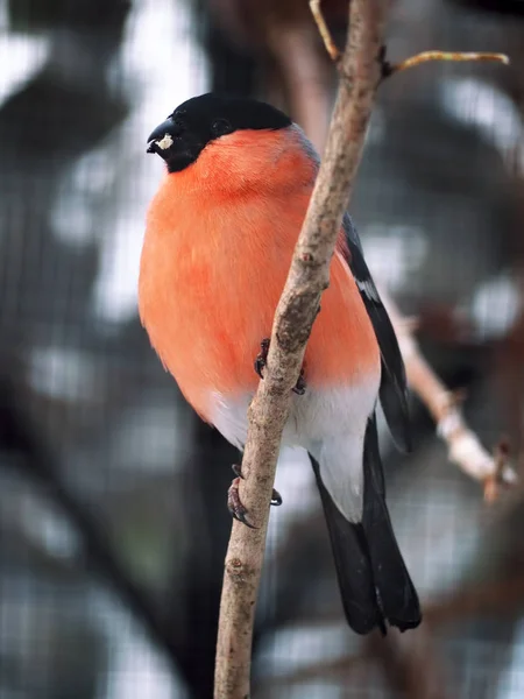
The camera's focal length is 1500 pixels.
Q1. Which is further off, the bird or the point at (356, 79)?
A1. The bird lies farther out.

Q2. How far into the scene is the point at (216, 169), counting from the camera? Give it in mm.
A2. Depth: 372 mm.

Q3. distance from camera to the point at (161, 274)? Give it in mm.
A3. It's roughly 373 mm from the lens.

